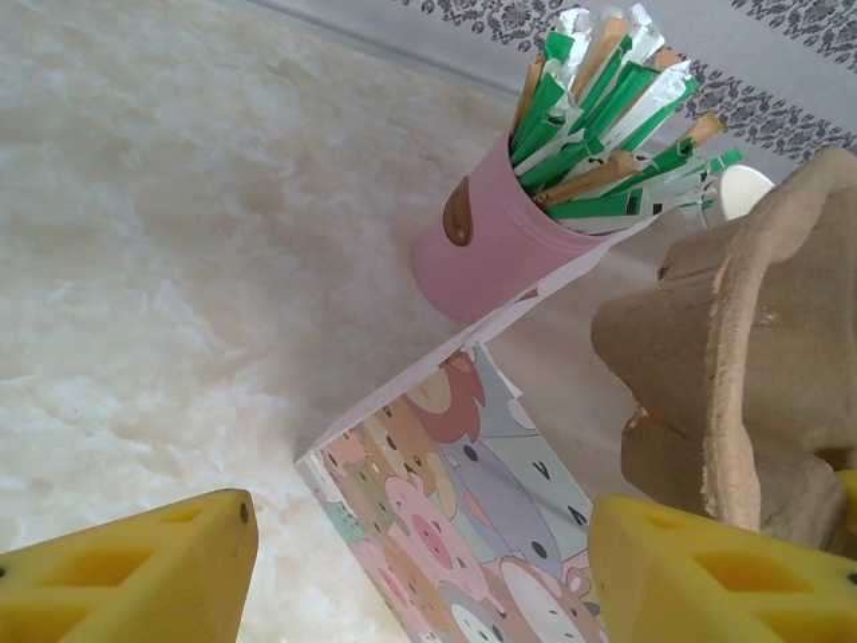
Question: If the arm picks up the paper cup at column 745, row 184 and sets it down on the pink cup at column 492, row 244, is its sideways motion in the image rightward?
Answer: No.

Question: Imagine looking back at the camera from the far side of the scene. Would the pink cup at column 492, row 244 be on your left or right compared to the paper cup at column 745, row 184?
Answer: Right.

